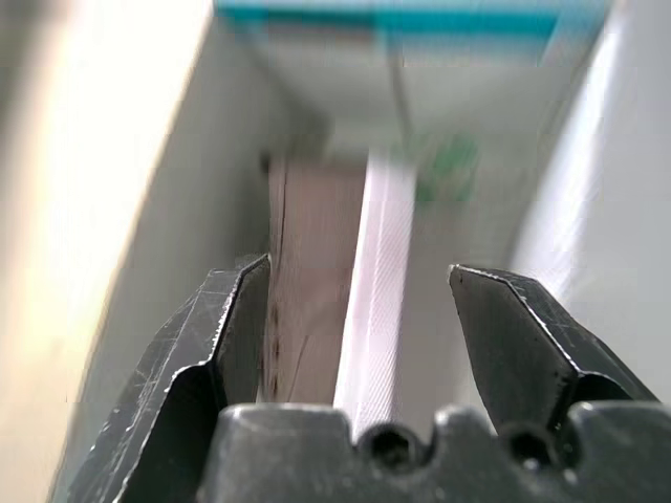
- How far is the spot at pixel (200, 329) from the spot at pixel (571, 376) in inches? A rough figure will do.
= 2
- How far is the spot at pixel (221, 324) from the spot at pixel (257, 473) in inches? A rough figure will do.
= 1
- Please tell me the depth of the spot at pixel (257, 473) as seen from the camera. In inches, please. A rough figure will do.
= 2
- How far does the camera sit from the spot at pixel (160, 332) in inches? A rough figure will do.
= 3
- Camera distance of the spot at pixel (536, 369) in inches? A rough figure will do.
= 3
